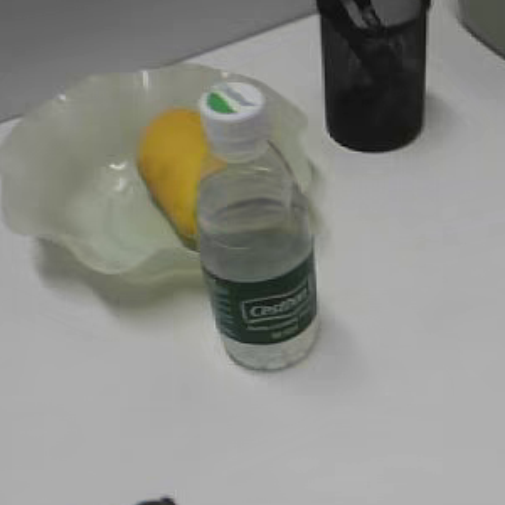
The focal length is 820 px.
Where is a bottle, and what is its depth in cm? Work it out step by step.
Location: (255, 238)
Edge pixels: (198, 230), (307, 221)
Apparent size = √((307 - 198)² + (230 - 221)²) = 109 px
Real size ≈ 5.7 cm
Distance from the camera = focal length × real size / apparent size = 820 × 5.7 / 109 = 42.9 cm
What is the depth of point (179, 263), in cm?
52.3
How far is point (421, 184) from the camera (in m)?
0.610
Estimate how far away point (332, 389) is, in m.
0.485
